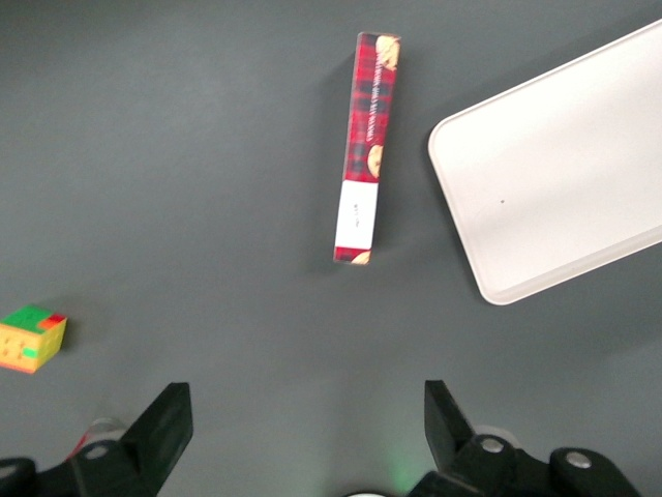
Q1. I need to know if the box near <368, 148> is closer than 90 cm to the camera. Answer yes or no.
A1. yes

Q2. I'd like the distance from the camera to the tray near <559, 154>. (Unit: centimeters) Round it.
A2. 50

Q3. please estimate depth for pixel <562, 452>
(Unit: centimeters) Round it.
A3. 10

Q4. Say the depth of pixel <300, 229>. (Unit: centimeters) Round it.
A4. 52

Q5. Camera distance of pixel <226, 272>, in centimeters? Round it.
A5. 54

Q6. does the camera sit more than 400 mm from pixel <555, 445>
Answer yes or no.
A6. yes

